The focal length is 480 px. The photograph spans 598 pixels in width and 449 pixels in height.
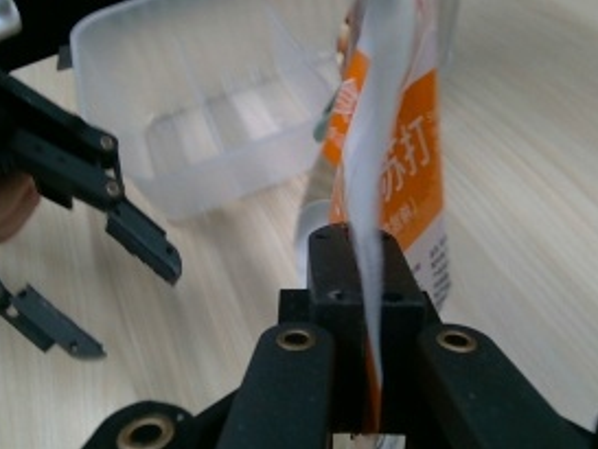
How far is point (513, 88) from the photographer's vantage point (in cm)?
36.0

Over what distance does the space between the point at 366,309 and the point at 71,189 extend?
0.17 metres

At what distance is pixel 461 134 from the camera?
338 millimetres

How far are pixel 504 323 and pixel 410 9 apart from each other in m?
0.21

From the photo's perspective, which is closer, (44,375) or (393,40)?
(393,40)

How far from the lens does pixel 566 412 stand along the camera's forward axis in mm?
218

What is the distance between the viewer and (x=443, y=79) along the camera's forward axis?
379 millimetres

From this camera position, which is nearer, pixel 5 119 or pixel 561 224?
pixel 5 119

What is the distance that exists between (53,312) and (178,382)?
97mm

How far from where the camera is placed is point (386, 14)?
8.6 cm

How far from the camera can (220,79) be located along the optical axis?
39.9cm

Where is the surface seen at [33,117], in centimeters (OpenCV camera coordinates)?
(-11.6, -4.7, 20.6)

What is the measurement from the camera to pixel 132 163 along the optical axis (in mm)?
345

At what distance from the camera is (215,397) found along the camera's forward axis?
0.25 metres

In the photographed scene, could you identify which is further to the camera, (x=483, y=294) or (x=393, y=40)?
(x=483, y=294)

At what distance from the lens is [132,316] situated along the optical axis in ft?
0.95

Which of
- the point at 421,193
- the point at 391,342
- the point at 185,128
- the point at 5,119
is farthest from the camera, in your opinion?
the point at 185,128

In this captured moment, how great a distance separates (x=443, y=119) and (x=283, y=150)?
0.424 feet

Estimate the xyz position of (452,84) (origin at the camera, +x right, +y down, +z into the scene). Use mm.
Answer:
(120, -110, 374)

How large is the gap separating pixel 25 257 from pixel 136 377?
0.447 ft

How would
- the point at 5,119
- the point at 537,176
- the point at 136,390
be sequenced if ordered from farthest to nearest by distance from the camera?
the point at 537,176 → the point at 136,390 → the point at 5,119

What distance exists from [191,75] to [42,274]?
19.0cm

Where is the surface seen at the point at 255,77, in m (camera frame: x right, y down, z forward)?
(-0.038, -0.126, 0.409)
